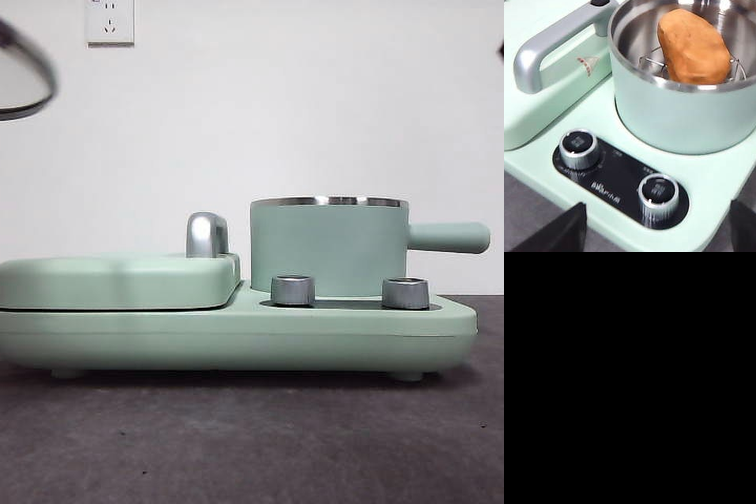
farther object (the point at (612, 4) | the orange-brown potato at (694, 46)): point at (612, 4)
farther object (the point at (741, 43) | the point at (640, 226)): point at (741, 43)
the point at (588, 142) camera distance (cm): 31.6
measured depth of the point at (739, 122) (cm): 30.7
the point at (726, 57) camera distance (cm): 30.6
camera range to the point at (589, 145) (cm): 31.4
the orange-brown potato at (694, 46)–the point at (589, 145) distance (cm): 12.6
